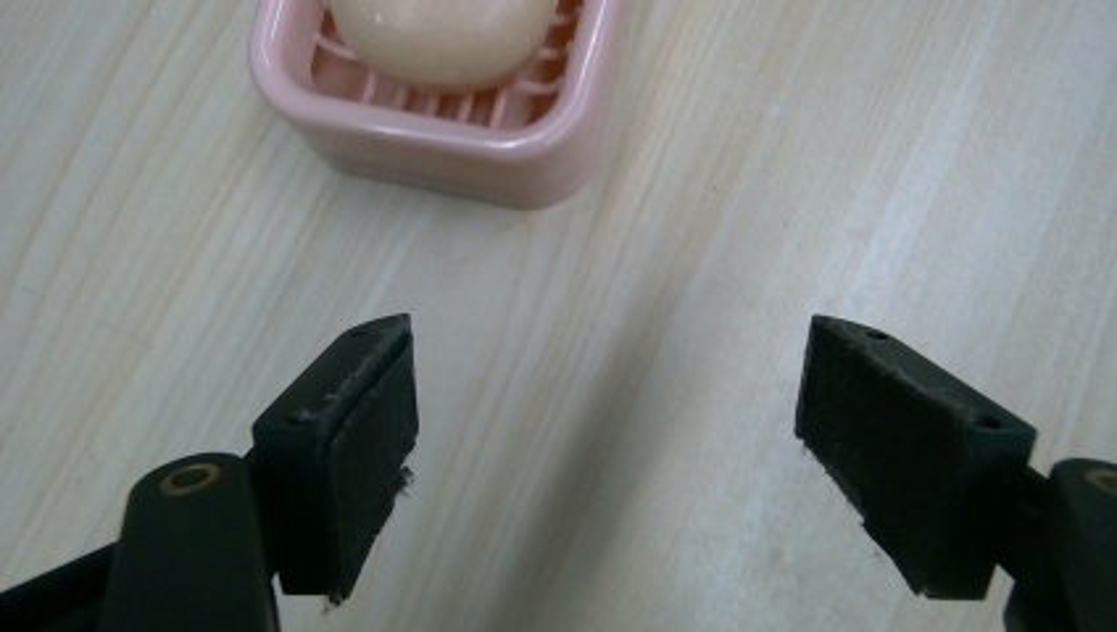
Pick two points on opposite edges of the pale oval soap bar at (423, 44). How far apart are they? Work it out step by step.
Real span ≈ 4.5 cm
Opposite edges: (346, 44), (541, 44)
Span in the image = 541 - 346 = 195 px
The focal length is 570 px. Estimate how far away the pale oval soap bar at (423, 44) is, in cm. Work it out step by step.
Depth = focal length · real span / span in the image = 570 · 4.5 / 195 = 13.2 cm
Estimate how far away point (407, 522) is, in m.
0.154
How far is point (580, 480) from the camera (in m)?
0.153
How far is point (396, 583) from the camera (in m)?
0.153
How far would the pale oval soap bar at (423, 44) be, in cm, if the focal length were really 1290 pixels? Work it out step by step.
Depth = focal length · real span / span in the image = 1290 · 4.5 / 195 = 29.8 cm
